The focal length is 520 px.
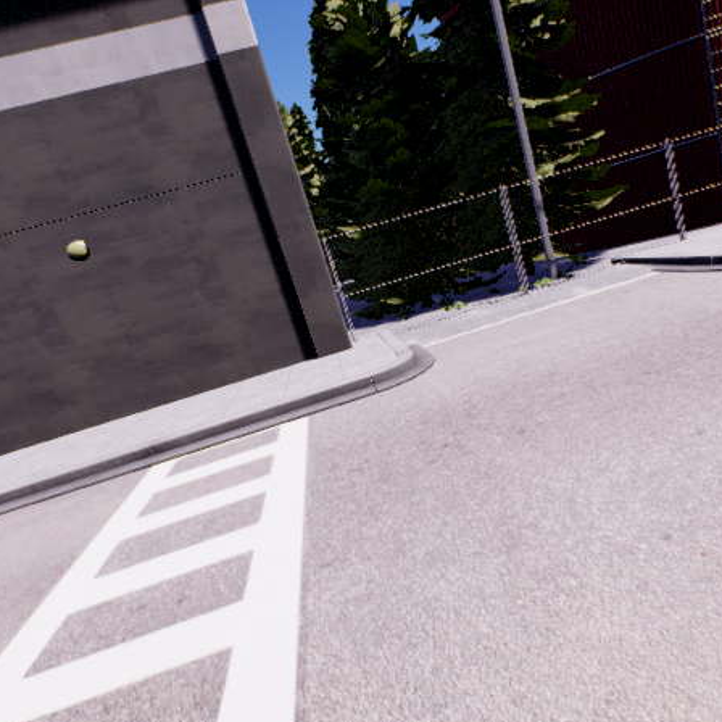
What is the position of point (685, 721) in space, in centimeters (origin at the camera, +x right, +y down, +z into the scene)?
(158, 175, 238)

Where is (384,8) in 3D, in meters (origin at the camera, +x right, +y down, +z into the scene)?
(1.00, -13.76, 20.11)

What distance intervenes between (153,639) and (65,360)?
10.7m

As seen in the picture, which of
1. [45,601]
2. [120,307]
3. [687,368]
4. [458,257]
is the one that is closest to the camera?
[45,601]

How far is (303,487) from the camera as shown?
6560 mm

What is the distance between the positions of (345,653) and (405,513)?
1.72 metres

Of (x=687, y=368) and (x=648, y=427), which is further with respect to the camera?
(x=687, y=368)

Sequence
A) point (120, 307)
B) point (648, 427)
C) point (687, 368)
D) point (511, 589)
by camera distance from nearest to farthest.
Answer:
point (511, 589) → point (648, 427) → point (687, 368) → point (120, 307)

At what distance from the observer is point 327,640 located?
12.4 feet

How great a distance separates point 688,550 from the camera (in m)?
3.40

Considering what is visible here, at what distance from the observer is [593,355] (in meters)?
7.99

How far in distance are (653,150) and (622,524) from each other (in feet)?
59.2

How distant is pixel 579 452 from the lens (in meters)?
5.19

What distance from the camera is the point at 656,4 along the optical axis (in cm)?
1602

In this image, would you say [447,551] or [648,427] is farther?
[648,427]

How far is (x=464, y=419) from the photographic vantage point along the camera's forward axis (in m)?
7.05

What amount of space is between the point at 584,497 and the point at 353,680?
7.99 feet

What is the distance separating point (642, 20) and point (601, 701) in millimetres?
20689

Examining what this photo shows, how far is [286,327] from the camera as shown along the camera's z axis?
13.7m

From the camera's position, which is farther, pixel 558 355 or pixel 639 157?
pixel 639 157

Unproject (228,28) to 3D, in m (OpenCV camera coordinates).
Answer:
(-2.99, -7.64, 12.14)

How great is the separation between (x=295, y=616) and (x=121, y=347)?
11.0 m

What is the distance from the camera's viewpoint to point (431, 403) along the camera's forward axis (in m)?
8.17
